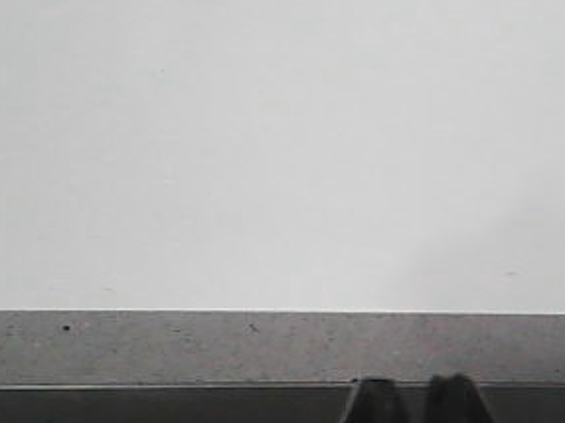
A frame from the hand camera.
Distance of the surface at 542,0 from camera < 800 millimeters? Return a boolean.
true
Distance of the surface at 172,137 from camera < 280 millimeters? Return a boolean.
false
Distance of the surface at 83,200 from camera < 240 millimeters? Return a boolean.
false
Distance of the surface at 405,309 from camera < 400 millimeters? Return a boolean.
false
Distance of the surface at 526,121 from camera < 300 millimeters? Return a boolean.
false
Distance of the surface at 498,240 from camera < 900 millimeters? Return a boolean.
true
